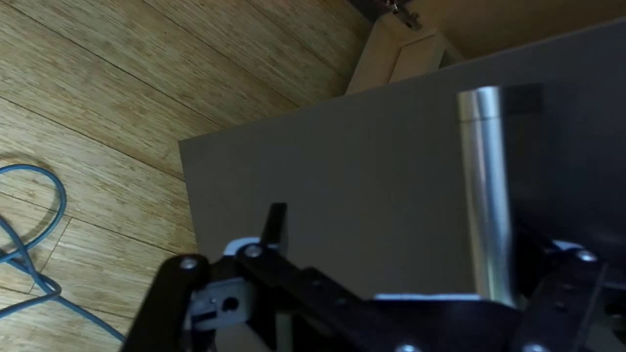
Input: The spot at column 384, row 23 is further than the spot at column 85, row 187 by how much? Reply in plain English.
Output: How much farther the spot at column 384, row 23 is than the spot at column 85, row 187 from the camera: 187 millimetres.
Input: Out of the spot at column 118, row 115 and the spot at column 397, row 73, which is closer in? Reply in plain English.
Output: Of the spot at column 118, row 115 and the spot at column 397, row 73, nearest the camera position is the spot at column 118, row 115.
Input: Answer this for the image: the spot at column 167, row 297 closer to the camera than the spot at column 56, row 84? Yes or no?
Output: yes
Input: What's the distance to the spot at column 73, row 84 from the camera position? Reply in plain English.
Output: Along the camera's viewing axis, the spot at column 73, row 84 is 626 millimetres out.
